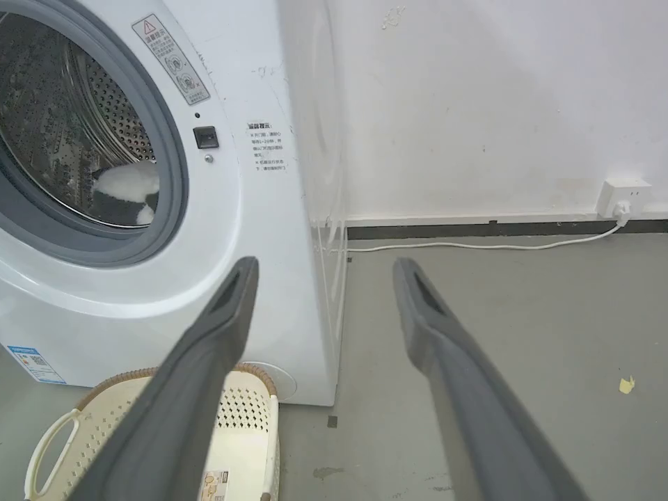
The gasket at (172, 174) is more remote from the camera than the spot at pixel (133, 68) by 6.2 cm.
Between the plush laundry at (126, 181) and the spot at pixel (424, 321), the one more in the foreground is the spot at pixel (424, 321).
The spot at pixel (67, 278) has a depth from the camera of 48.1 cm.
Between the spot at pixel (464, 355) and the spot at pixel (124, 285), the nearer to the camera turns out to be the spot at pixel (464, 355).
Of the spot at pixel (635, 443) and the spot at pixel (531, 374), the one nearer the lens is the spot at pixel (635, 443).
